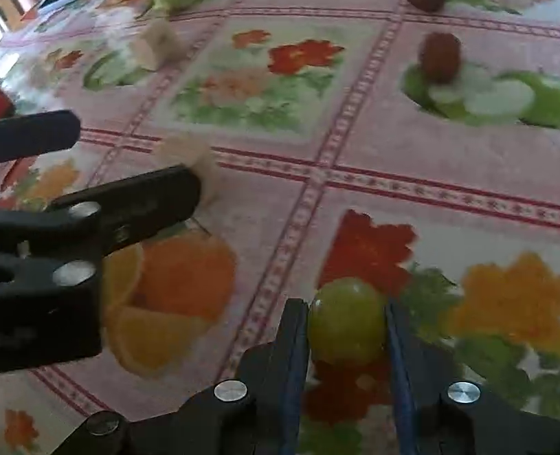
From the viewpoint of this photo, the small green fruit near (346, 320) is 0.111 metres away.
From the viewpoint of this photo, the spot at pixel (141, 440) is 0.073 metres away.
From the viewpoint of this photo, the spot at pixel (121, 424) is 0.073 metres away.
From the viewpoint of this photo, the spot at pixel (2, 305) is 0.071 metres away.
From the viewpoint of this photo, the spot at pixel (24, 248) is 0.086 metres away.
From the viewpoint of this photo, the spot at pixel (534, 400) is 0.101 metres away.
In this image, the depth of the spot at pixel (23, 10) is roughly 1.705 metres.
